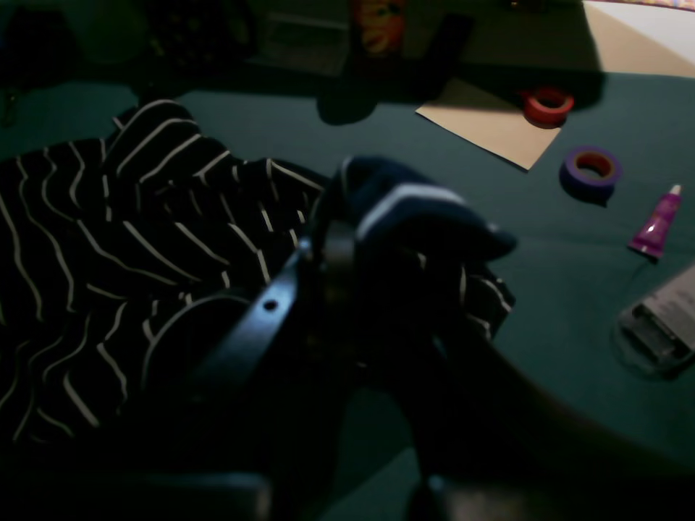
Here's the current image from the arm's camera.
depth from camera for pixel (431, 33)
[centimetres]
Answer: Approx. 51 cm
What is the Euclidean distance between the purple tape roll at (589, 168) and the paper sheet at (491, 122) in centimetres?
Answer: Approx. 11 cm
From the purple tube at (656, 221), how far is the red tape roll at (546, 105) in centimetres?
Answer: Approx. 17 cm
